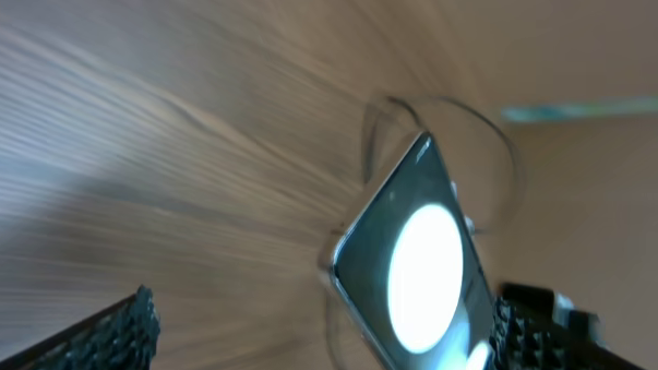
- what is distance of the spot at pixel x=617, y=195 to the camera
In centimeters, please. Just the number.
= 82.6
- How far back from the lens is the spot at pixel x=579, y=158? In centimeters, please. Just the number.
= 88.9
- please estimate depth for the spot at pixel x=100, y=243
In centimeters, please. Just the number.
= 22.3
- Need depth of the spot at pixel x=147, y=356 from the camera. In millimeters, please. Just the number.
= 91
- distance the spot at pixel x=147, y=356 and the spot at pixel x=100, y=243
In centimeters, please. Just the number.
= 16.4
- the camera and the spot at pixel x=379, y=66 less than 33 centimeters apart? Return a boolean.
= False
